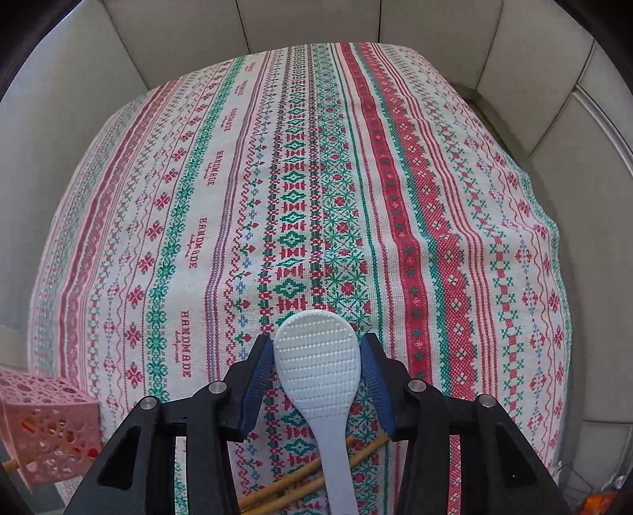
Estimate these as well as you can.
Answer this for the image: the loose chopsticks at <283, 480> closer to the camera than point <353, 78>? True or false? True.
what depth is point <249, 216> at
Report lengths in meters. ~0.154 metres.
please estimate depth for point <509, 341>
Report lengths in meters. ~0.114 metres.
